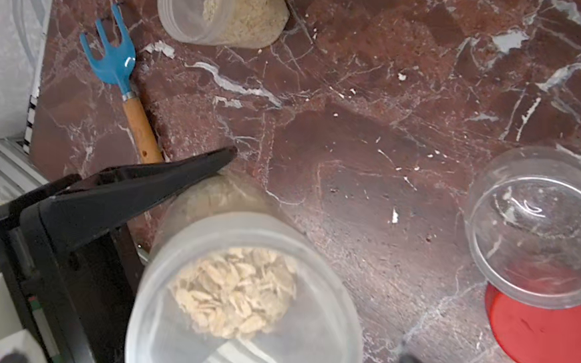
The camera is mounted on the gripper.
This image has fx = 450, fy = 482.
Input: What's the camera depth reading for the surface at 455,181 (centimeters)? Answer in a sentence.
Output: Seen from the camera, the surface at 455,181 lies at a depth of 40.1 cm.
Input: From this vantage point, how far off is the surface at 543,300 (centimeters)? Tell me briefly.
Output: The camera depth at the surface at 543,300 is 28.1 cm.
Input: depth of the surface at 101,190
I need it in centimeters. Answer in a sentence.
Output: The distance between the lens and the surface at 101,190 is 17.0 cm.
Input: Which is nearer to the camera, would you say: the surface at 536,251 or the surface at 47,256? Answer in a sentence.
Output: Depth-wise, of the surface at 536,251 and the surface at 47,256, the nearer is the surface at 47,256.
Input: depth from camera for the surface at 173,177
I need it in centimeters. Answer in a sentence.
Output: In this image, the depth of the surface at 173,177 is roughly 17.7 cm.
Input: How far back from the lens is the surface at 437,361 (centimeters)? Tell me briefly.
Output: The surface at 437,361 sits 43.4 cm from the camera.
